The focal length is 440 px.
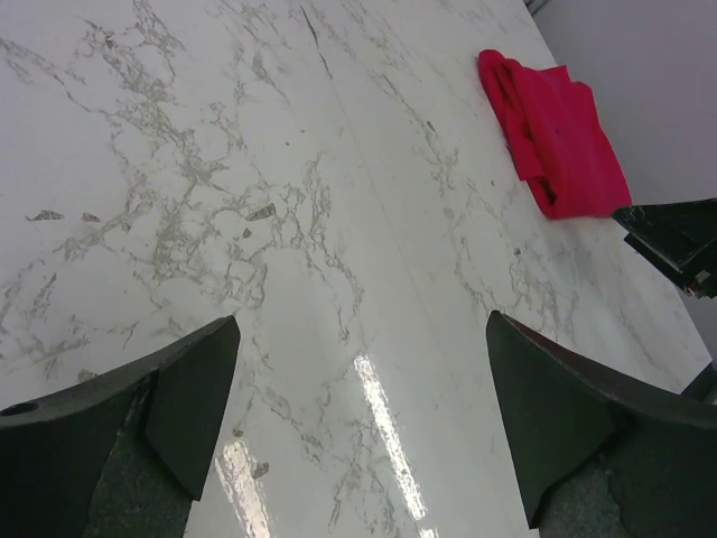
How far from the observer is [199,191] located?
291mm

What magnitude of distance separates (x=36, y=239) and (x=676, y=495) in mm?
279

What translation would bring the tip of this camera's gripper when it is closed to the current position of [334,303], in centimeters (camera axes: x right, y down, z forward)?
(-2.0, 0.5, 16.7)

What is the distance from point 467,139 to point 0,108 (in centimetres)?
41.2

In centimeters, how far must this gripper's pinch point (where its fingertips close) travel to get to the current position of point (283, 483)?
15.3

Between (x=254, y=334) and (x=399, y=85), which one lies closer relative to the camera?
(x=254, y=334)

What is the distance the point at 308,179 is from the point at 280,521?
23.5 centimetres

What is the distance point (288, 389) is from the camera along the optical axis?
274 millimetres

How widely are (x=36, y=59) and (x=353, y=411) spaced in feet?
0.969

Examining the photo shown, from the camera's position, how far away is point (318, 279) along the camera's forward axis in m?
0.316

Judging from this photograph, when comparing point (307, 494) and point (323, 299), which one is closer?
point (307, 494)

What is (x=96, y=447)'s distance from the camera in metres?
0.071

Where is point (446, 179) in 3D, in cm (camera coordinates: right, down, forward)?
(8.3, -9.2, 44.5)

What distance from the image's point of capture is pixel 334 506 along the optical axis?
0.262 m

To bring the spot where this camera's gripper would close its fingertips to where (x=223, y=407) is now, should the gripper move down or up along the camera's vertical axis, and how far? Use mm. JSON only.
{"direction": "down", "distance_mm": 22}

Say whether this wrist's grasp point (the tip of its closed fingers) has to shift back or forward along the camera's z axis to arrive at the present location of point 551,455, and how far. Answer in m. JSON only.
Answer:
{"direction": "back", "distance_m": 0.053}

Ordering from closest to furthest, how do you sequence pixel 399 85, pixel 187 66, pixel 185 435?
1. pixel 185 435
2. pixel 187 66
3. pixel 399 85

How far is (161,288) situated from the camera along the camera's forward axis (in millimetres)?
254

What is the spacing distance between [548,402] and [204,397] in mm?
87

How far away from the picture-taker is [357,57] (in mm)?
441

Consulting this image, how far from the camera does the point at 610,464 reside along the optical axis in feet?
0.241

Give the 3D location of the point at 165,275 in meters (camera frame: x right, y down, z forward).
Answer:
(-0.118, 0.003, 0.258)

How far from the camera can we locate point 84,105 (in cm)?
27.0

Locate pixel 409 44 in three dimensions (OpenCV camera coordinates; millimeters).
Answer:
(52, -263, 506)

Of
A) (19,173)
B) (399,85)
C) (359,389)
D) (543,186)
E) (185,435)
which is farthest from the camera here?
(543,186)

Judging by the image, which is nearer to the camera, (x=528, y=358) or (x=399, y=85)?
(x=528, y=358)

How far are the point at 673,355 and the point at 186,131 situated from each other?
636mm
